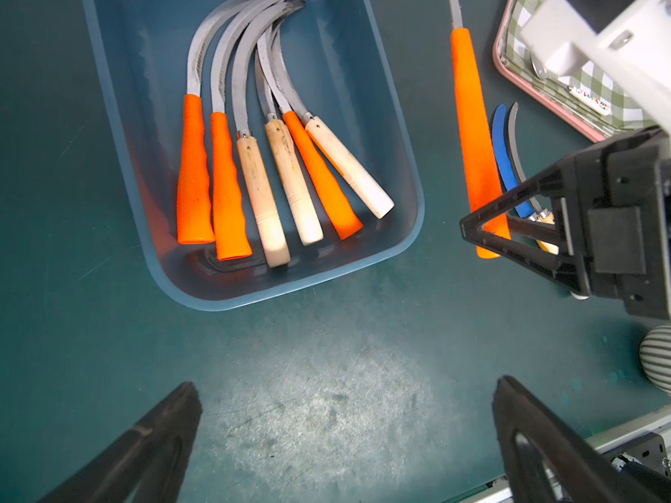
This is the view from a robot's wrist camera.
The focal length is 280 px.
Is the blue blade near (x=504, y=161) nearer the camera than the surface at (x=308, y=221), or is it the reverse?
The surface at (x=308, y=221) is nearer.
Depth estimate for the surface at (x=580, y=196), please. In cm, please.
I'd say 12.5 cm.
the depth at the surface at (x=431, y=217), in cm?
36.9 cm from the camera.
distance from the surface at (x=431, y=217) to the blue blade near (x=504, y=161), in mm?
I'd say 148 mm.
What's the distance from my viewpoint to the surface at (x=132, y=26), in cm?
Around 28.3 cm.
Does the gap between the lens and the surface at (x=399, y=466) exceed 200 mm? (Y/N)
Y.
